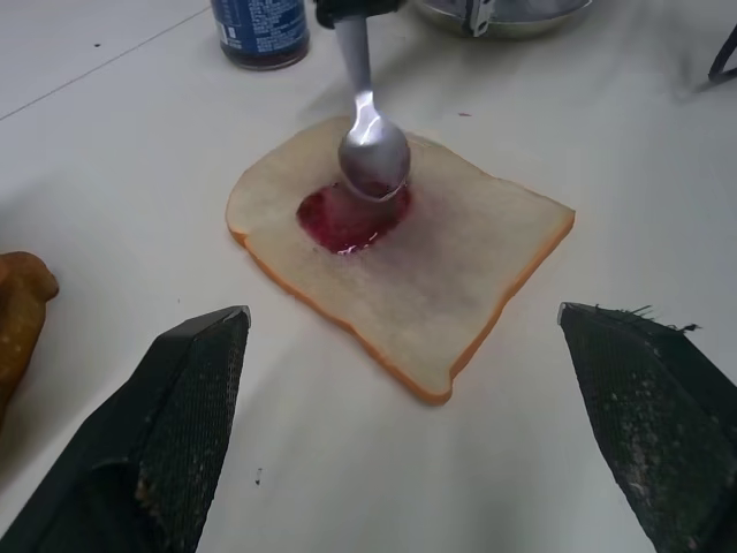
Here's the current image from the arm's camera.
The real-world distance between the spot at column 385, row 169 and the blob located at column 342, row 219 is approximately 1.1 inches.
Comparing how far the spot at column 413, row 438 and the blob located at column 342, row 219 are from the camera, the farther is the blob located at column 342, row 219.
Looking through the camera, the spot at column 418, row 175 is about 8.2 inches away.
The real-world distance between the spot at column 418, row 175 and the spot at column 663, row 384 is approximately 6.1 inches.
